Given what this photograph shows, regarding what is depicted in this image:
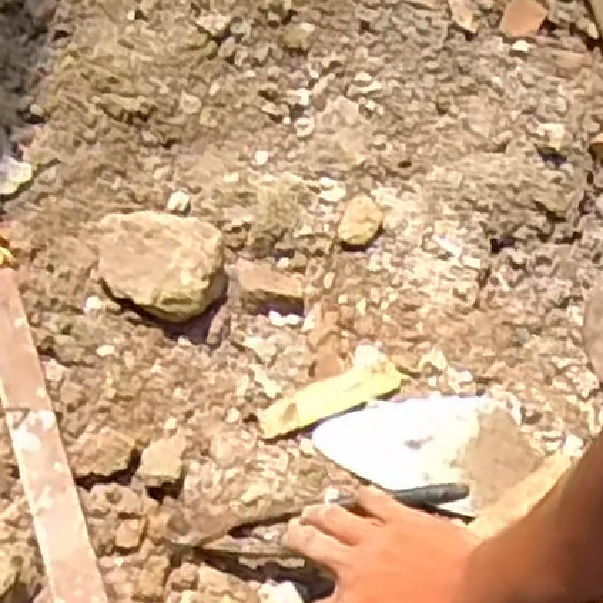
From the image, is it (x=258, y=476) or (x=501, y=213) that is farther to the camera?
(x=501, y=213)

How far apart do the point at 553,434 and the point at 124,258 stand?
37.1 centimetres

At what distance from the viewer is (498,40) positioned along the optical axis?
0.97 m

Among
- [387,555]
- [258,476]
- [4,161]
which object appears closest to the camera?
[387,555]

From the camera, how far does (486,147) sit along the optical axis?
3.100ft

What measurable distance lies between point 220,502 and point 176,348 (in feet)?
0.46

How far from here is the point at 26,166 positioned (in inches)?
34.85

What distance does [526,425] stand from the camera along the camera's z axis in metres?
0.82

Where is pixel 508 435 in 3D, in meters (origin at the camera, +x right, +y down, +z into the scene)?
(0.159, 0.103, 0.784)

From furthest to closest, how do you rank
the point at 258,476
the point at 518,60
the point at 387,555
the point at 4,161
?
the point at 518,60
the point at 4,161
the point at 258,476
the point at 387,555

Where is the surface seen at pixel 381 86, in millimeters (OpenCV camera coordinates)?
(75, -204, 960)

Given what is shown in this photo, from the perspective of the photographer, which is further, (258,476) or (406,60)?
(406,60)

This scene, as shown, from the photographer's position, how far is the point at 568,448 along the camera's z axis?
2.683ft

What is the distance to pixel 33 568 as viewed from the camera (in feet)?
2.39

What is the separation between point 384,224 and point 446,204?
61 mm

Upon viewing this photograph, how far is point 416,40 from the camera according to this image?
0.96 metres

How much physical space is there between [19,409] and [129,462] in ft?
0.28

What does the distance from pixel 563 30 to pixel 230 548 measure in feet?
1.92

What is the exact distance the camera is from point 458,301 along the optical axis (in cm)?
86.8

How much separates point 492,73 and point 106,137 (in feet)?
1.20

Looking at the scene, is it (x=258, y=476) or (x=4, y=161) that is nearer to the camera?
(x=258, y=476)

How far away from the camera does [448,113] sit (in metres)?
0.95

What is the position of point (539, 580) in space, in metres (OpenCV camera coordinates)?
(0.120, 0.140, 0.515)
